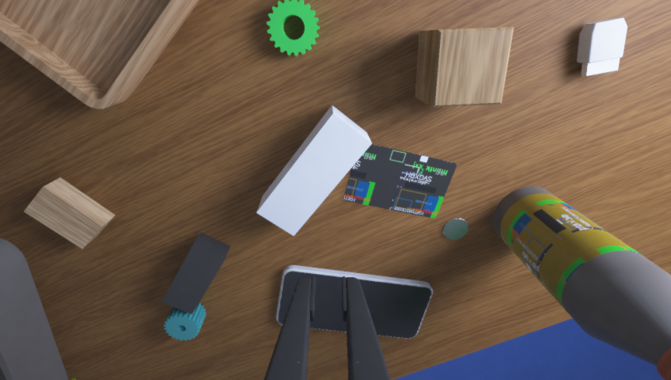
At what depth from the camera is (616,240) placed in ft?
0.722

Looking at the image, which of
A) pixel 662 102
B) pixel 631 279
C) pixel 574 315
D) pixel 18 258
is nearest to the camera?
pixel 631 279

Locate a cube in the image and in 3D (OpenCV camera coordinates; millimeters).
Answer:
(462, 66), at (79, -77, 210)

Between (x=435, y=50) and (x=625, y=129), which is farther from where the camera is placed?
(x=625, y=129)

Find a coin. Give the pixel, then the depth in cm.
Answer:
[455, 228], 31.0 cm

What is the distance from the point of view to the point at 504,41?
0.674 feet

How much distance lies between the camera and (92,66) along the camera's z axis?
242 mm

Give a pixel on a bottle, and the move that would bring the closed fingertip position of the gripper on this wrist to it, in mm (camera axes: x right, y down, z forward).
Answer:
(590,274), offset (156, 12, 60)

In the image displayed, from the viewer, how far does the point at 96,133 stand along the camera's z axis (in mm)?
264

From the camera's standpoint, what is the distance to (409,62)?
25.2cm

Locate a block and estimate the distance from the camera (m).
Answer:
(313, 171), 0.251 m

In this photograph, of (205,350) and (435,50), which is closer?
(435,50)

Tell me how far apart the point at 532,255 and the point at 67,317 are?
1.403 feet

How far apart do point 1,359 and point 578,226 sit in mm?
473

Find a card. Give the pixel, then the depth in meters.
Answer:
(399, 181), 0.290 meters

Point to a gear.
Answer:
(280, 20)

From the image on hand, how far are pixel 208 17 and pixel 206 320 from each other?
10.96 inches

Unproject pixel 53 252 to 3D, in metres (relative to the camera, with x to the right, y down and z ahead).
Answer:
(-0.254, 0.057, 0.306)

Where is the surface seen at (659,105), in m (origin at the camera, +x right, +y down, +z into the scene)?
(0.260, -0.068, 0.272)

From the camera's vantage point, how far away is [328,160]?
0.248 m

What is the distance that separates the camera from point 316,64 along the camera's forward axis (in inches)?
9.82

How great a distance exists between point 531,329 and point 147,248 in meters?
0.400

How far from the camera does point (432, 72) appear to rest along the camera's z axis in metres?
0.217
